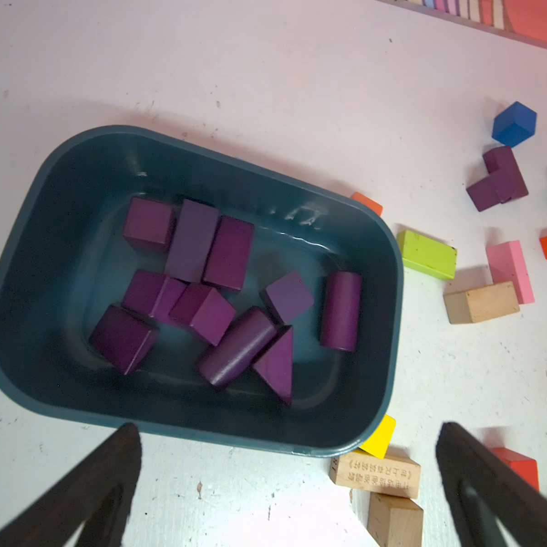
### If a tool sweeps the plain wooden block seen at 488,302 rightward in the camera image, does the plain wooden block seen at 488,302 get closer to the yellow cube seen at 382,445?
no

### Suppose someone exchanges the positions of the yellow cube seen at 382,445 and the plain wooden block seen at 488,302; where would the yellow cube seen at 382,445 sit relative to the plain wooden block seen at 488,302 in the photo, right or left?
right

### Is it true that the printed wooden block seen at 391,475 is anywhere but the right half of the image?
no

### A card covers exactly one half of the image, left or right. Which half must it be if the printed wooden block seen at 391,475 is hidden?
right

